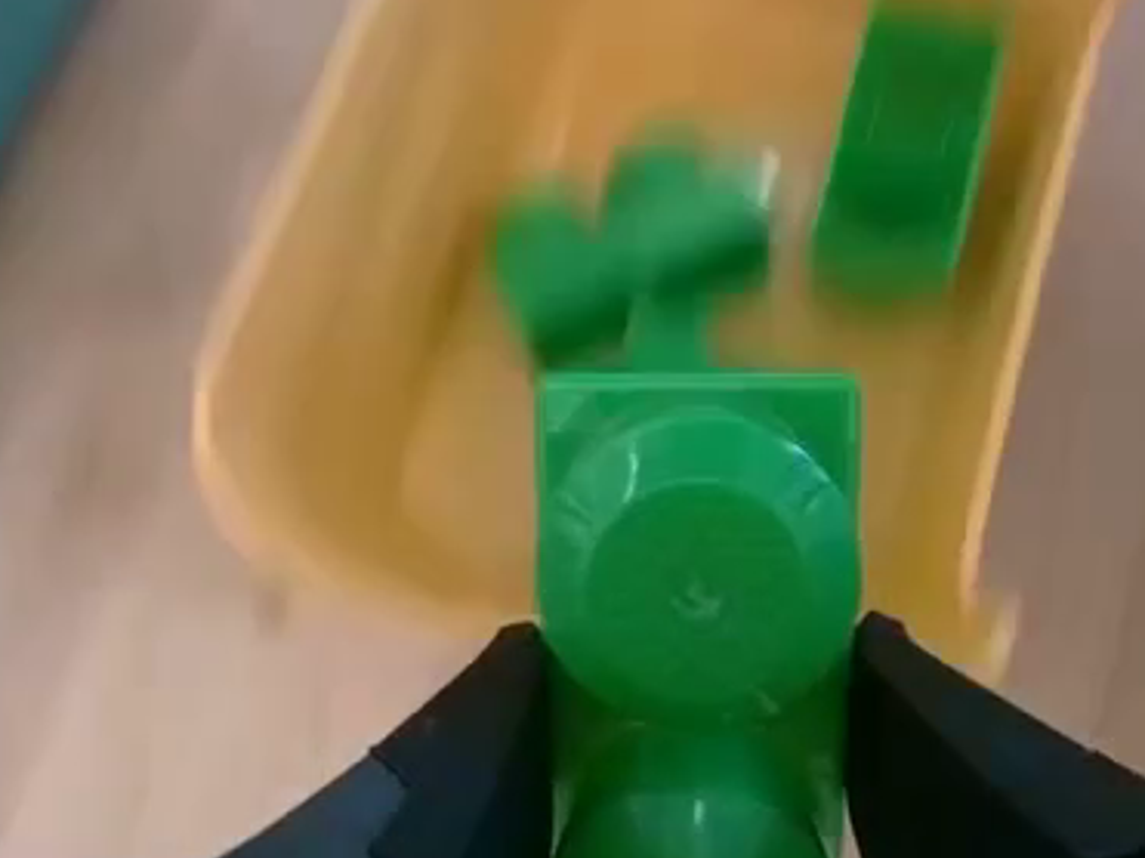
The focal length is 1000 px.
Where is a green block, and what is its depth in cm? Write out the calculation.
Pixel: (908, 165)
Opposite edges: (838, 141), (980, 173)
Apparent size = √((980 - 838)² + (173 - 141)²) = 146 px
Real size ≈ 3.1 cm
Distance from the camera = focal length · real size / apparent size = 1000 · 3.1 / 146 = 21.2 cm
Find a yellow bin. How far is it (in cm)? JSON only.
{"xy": [523, 50], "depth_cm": 25.0}
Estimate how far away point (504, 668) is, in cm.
9.5
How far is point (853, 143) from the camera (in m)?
0.222
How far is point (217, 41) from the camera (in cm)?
28.6
